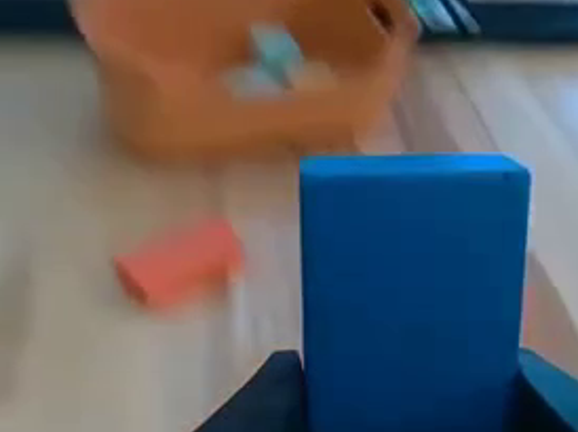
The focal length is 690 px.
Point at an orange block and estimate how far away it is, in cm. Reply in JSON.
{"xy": [190, 260], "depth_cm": 34.6}
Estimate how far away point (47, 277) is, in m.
0.348
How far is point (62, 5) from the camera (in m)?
0.551
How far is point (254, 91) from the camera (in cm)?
40.9
